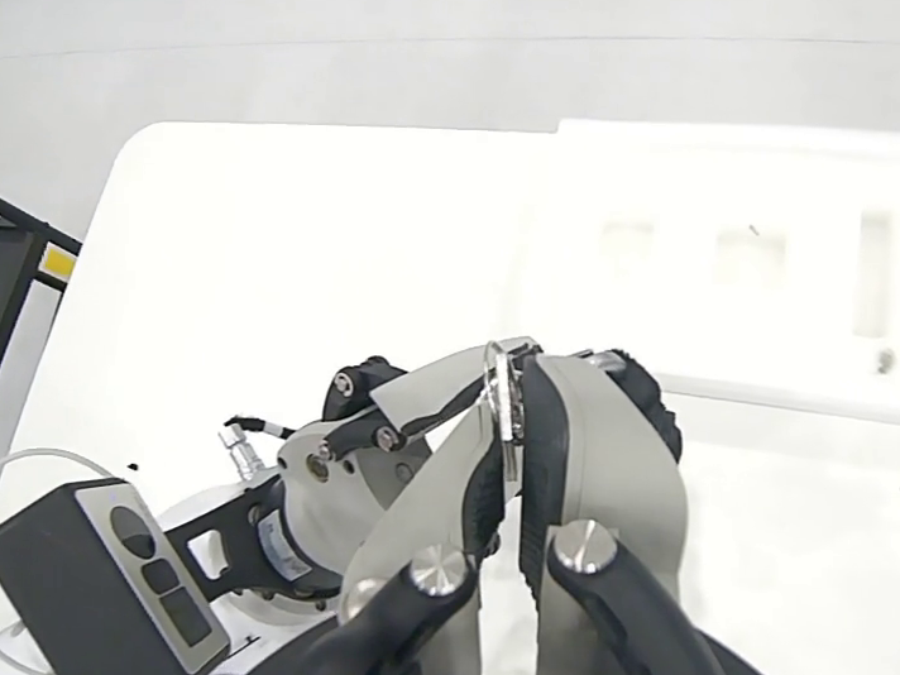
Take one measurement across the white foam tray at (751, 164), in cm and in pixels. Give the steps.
True size ≈ 21.0 cm
Edges: (744, 402), (762, 127)
Size in pixels = √((762 - 744)² + (402 - 127)²) = 276 px
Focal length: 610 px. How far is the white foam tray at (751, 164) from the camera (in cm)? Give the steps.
Depth = focal length · true size / size in pixels = 610 · 21.0 / 276 = 46.4 cm
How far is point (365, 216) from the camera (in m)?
0.552
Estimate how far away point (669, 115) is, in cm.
122.5
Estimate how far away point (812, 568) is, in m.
0.410
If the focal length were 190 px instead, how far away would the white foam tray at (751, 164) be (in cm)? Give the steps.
Depth = focal length · true size / size in pixels = 190 · 21.0 / 276 = 14.5 cm
